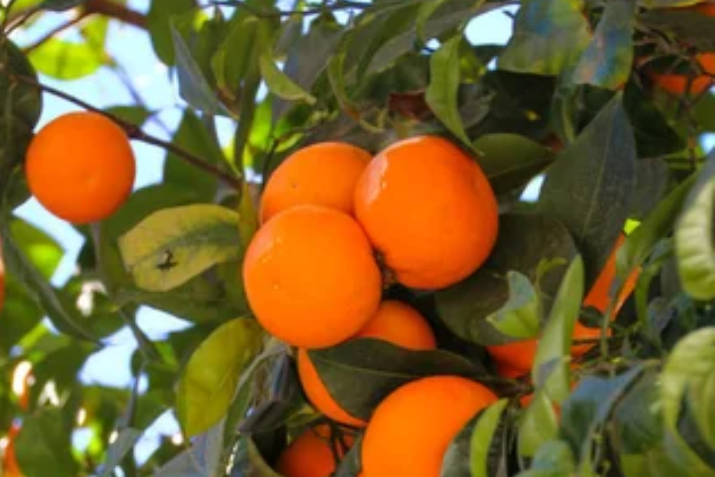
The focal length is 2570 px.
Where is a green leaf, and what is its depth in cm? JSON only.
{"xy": [593, 186], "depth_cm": 130.3}
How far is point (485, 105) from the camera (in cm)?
146.7
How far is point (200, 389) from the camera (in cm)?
135.0
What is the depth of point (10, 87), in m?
1.657
